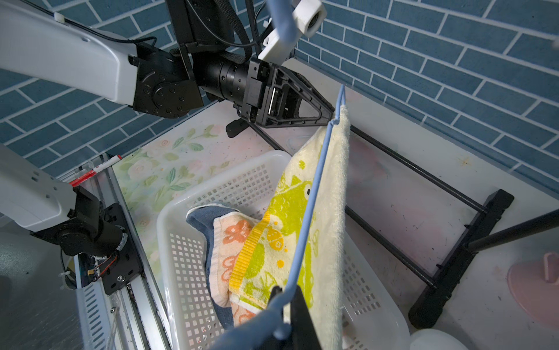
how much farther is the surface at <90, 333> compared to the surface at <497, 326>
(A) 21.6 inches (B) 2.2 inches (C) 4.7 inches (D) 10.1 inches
B
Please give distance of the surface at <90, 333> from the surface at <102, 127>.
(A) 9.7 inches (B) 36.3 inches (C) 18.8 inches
C
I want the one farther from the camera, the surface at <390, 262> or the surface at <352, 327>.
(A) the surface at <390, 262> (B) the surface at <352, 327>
A
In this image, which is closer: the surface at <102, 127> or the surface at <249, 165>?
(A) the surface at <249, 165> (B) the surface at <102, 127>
A
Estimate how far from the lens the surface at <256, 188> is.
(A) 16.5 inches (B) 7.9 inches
A
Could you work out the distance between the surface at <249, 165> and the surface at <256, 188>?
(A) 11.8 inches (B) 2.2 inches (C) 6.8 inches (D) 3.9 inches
B
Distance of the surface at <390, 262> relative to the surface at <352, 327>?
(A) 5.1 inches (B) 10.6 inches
A
